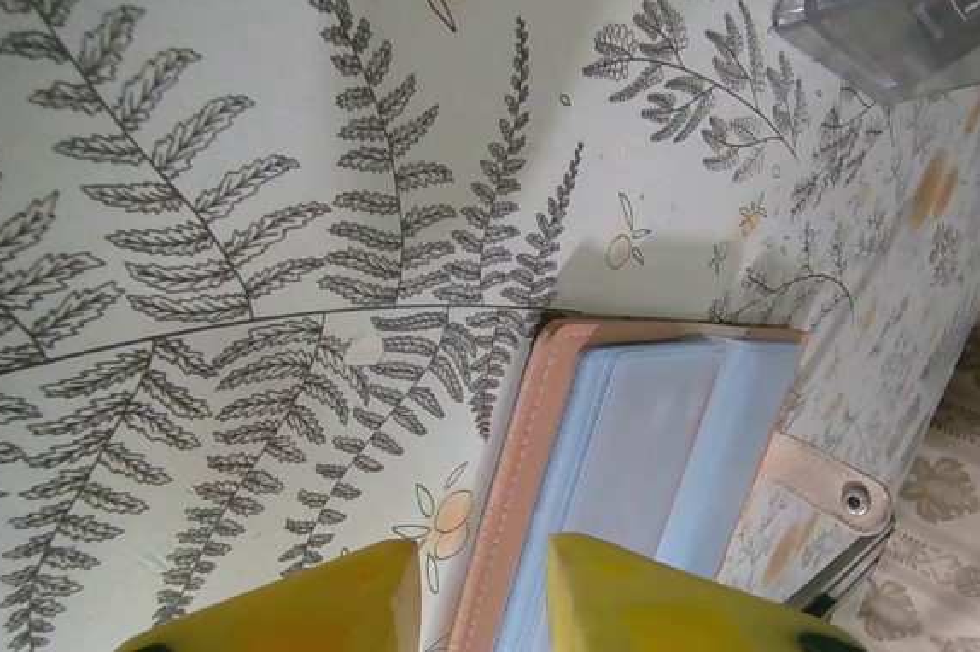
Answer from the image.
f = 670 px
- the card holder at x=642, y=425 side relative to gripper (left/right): Right.
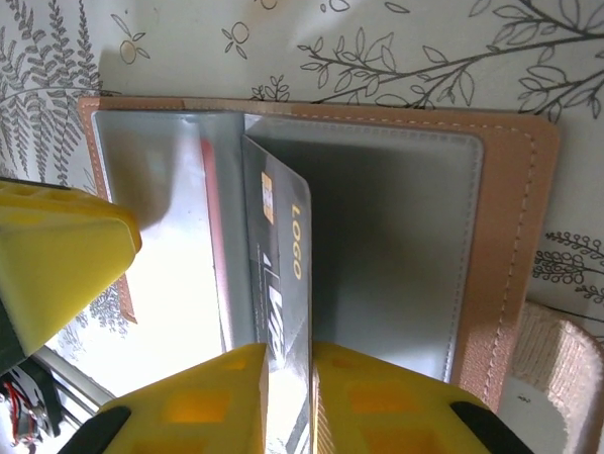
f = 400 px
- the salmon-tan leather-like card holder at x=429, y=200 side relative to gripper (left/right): Right.
